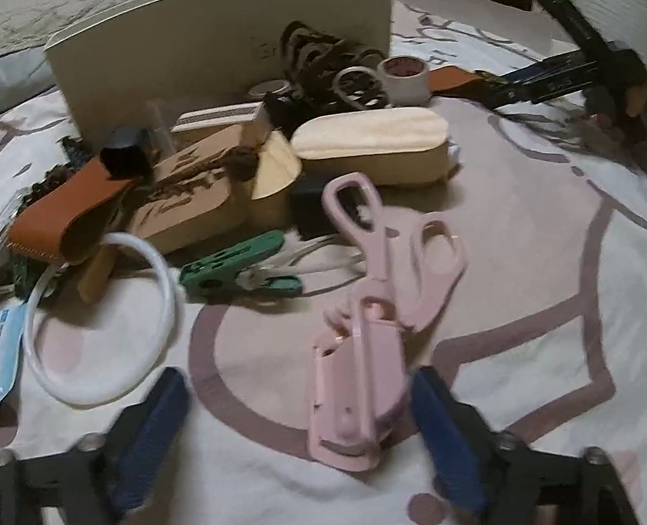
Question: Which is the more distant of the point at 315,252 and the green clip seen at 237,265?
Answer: the point at 315,252

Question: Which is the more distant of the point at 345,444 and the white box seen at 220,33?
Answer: the white box seen at 220,33

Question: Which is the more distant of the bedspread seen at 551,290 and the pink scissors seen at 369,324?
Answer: the bedspread

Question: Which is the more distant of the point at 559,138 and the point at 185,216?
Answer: the point at 559,138

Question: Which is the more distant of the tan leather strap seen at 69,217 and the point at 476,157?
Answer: the point at 476,157

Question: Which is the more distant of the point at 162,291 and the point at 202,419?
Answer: the point at 162,291

